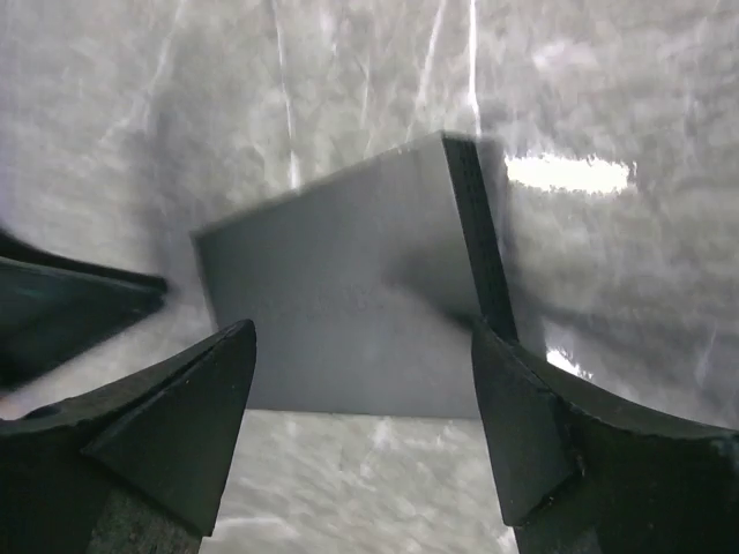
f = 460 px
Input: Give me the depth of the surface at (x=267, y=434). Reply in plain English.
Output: It's roughly 11.0 in from the lens.
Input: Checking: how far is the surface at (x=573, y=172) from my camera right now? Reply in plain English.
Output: The camera is 5.8 in from the surface at (x=573, y=172).
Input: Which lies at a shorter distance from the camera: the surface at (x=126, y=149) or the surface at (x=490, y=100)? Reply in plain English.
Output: The surface at (x=490, y=100) is closest.
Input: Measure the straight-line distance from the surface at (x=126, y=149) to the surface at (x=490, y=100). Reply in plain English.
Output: They're about 10.8 in apart.
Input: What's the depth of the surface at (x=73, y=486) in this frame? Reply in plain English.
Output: Its depth is about 2.4 in.
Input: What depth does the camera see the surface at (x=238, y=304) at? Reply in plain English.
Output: 9.2 in.
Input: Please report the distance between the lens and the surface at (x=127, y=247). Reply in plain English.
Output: I'd estimate 13.7 in.
